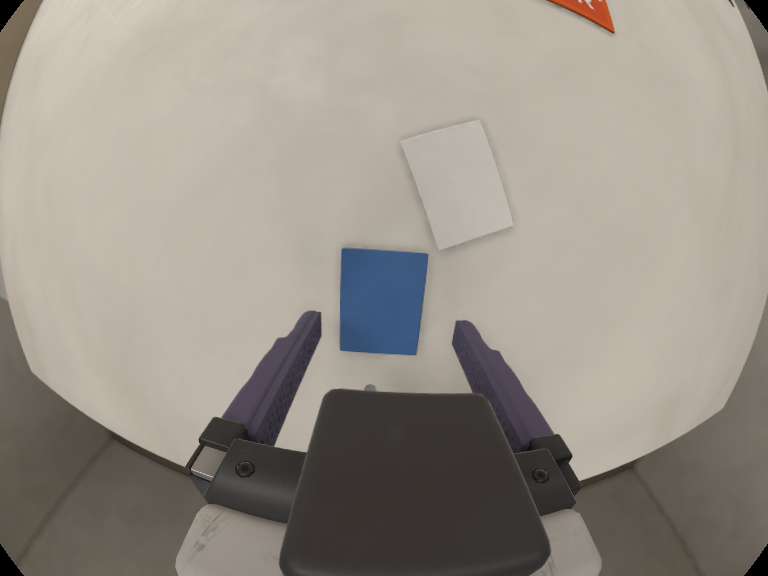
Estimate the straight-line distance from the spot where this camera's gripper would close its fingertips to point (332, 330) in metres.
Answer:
0.06

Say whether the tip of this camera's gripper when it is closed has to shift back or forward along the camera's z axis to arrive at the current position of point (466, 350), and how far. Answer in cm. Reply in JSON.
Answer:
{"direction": "back", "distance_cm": 2.9}

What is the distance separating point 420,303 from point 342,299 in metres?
0.06

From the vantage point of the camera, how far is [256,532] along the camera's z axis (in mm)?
32

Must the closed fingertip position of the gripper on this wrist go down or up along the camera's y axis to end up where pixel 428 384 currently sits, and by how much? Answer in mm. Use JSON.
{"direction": "down", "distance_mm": 57}

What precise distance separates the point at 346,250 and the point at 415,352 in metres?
0.09

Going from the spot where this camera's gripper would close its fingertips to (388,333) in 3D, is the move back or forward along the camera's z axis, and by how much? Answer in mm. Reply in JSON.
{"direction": "forward", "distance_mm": 38}

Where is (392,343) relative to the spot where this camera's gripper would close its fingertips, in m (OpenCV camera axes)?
(0.004, 0.017, 0.041)

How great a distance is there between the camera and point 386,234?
0.19 meters

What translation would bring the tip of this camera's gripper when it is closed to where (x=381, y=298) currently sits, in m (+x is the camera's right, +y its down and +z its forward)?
(-0.004, -0.017, 0.030)

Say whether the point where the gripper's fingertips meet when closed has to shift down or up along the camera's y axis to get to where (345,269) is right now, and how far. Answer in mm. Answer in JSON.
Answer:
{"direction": "up", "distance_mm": 37}

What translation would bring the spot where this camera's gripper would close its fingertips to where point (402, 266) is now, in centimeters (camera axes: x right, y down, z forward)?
(1.0, -3.9, 2.3)

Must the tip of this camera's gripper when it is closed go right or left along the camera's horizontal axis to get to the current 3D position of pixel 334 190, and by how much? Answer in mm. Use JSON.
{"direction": "left", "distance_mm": 36}

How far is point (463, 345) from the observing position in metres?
0.14

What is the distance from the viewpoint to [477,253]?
190mm

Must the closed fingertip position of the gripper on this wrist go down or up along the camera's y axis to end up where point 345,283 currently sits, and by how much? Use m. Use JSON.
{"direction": "up", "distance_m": 0.028}

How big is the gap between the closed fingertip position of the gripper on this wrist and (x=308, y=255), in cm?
7.7

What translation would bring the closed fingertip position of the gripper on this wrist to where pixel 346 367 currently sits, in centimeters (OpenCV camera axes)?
(-3.3, 4.0, 5.1)

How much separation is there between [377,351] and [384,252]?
76 mm

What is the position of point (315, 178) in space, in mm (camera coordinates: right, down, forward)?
(-47, -74, 175)
